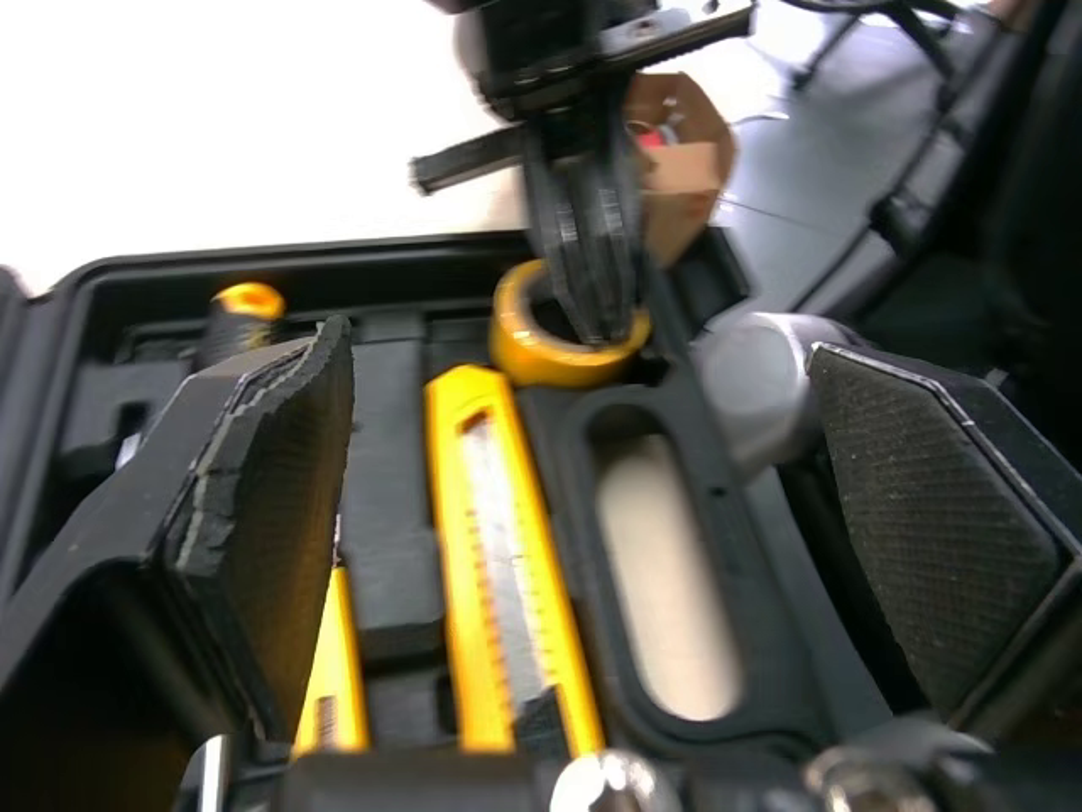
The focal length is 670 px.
(1) How much is the width of the yellow tester screwdriver at (513, 635)? Tell me briefly.
Solution: Measured across, the yellow tester screwdriver at (513, 635) comes to 3.4 cm.
(2) At what distance from the camera does the yellow tester screwdriver at (513, 635) appear? Tell me briefly.
Solution: The camera sees the yellow tester screwdriver at (513, 635) at a depth of 18.2 cm.
